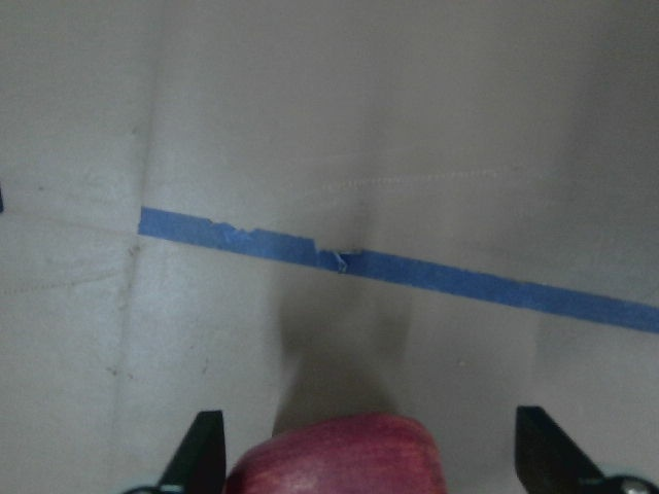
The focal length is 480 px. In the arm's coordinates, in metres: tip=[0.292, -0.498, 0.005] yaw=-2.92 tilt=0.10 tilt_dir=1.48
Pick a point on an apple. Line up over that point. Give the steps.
Apple: at (369, 453)
Going straight down, the gripper lands at: (366, 419)
Gap right in the image: about -0.001 m
Gap up in the image: about 0.001 m
Image right, in the arm's axes = (cos(yaw), sin(yaw)) = (cos(-2.92), sin(-2.92)) = (-0.976, -0.220)
Image up, in the arm's axes = (-sin(yaw), cos(yaw)) = (0.220, -0.976)
Move = gap right * image right + gap up * image up = -0.001 * (-0.976, -0.220) + 0.001 * (0.220, -0.976) = (0.001, -0.001) m
Target = tip + move = (0.292, -0.498) + (0.001, -0.001) = (0.293, -0.499) m
Length of the move = sqrt(0.001^2 + (-0.001)^2) = 0.001 m
Lined up before moving (within 0.02 m)? 0.001 < 0.02, so yes
